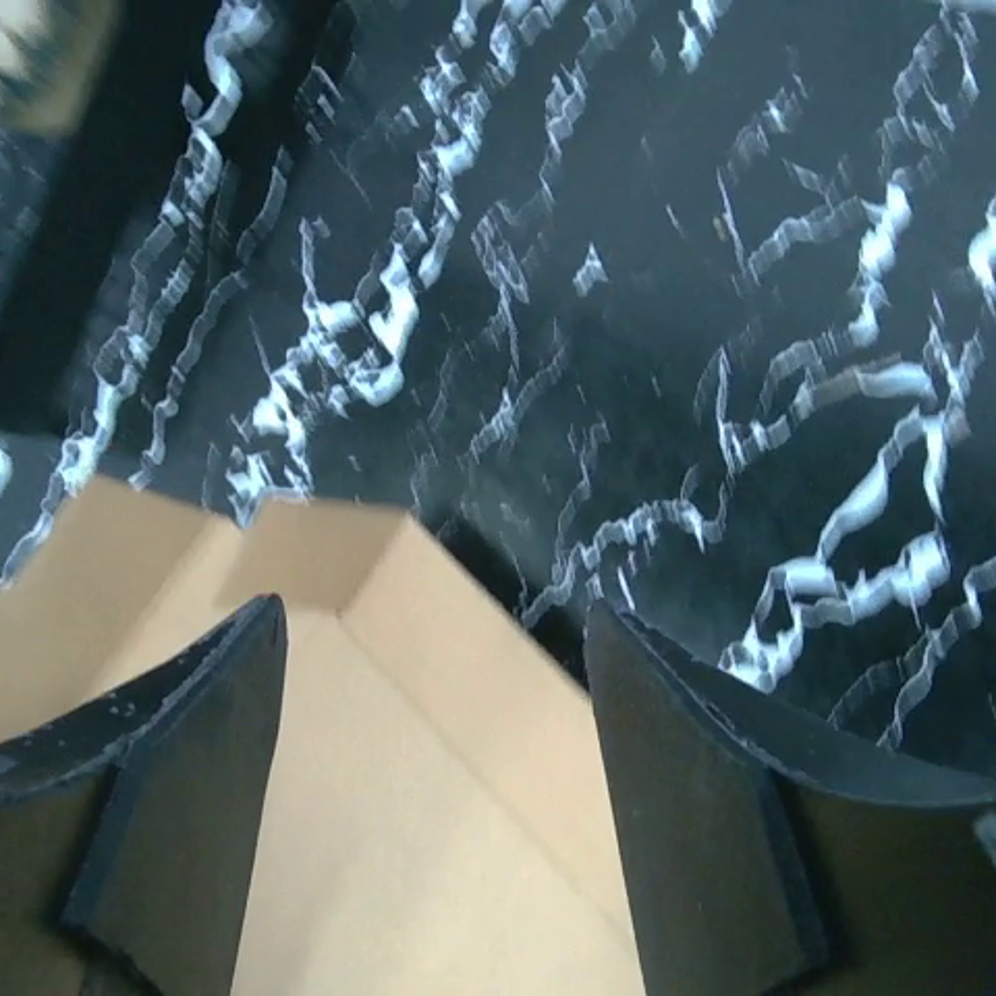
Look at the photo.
**What distance is the cardboard at (x=438, y=855) from the robot's fingertips?**
Around 21.0 cm, I'd say.

**Sideways move to line up with the cream mug at (x=17, y=63), please.**
17.9 cm to the left to line up with the cream mug at (x=17, y=63).

**Compute the distance along the gripper's forward axis from the finger tips to the cream mug at (x=17, y=63).**
That'd be 28.5 cm.

